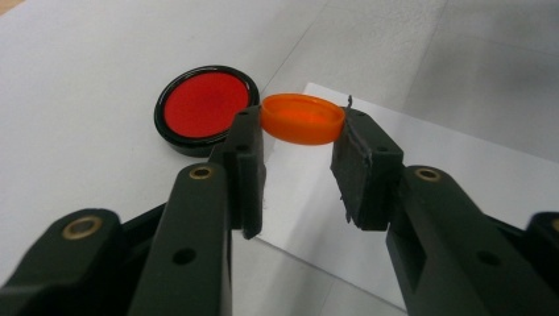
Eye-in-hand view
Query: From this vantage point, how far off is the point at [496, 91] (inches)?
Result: approx. 7.3 inches
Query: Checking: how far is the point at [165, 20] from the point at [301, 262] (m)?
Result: approx. 0.241 metres
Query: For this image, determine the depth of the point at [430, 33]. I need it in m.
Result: approx. 0.220 metres
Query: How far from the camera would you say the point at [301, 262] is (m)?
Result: approx. 0.141 metres
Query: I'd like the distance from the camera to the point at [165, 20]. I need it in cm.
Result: approx. 25.8 centimetres
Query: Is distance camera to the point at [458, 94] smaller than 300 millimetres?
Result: yes
